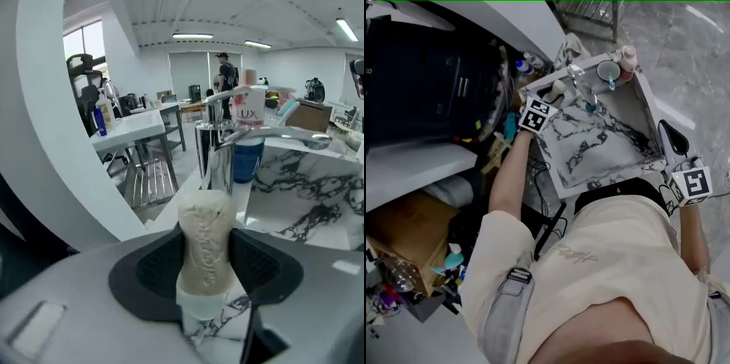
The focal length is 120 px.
* **relative depth point (193, 165) wrt the soap at (206, 238):** 1.56 meters
* **camera range to point (189, 88):** 4.07 meters
* **point (129, 84) z-depth:** 3.58 meters
* **more distant: point (239, 244) or point (180, 63):** Point (180, 63)
* **estimated depth of point (251, 59):** 3.51 meters
* **range to point (204, 80):** 3.98 meters
